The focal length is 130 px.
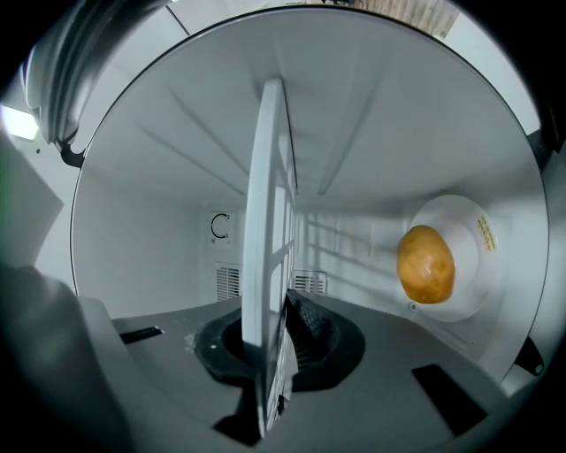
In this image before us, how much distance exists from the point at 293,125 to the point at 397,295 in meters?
0.293

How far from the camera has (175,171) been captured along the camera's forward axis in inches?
4.88

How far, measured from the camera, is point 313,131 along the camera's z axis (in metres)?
0.089

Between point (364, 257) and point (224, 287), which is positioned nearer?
point (364, 257)

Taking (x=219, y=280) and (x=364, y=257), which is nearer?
(x=364, y=257)

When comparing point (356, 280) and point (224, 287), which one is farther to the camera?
point (224, 287)

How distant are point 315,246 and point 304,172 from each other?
121 millimetres

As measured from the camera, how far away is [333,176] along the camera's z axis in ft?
0.449

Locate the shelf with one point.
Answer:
[267,265]

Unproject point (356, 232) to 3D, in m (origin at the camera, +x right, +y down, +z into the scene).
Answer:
(0.120, 0.011, 0.200)

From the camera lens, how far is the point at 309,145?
0.335ft

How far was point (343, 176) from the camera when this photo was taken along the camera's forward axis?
0.136 metres

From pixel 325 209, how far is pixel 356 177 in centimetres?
8.2

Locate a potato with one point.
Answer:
(425, 264)

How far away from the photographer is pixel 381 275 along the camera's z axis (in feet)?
0.616

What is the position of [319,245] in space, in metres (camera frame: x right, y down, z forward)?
(0.059, 0.032, 0.210)

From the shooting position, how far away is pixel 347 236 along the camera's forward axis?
7.98 inches

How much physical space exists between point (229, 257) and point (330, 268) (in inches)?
6.97

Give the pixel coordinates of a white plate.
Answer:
(468, 265)

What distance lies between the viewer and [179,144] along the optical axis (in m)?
0.094
